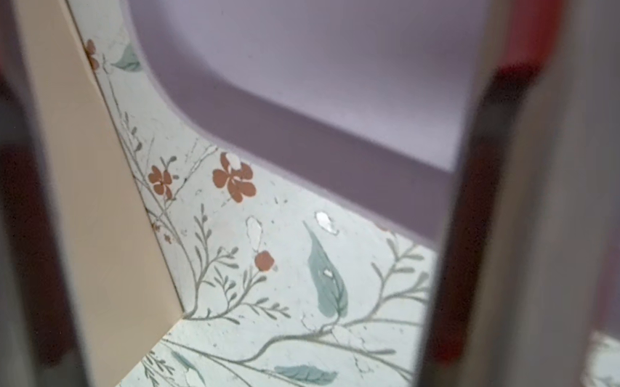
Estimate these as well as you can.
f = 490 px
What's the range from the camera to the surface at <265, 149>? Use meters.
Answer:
Approx. 0.123 meters
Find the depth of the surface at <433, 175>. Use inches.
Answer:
Approx. 4.5 inches
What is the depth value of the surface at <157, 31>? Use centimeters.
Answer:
Approx. 12.8 centimeters
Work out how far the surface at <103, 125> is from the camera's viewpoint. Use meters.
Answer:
Approx. 0.167 meters
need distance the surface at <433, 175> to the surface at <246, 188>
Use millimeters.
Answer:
Approx. 61 millimeters
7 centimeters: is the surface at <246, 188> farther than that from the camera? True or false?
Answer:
True
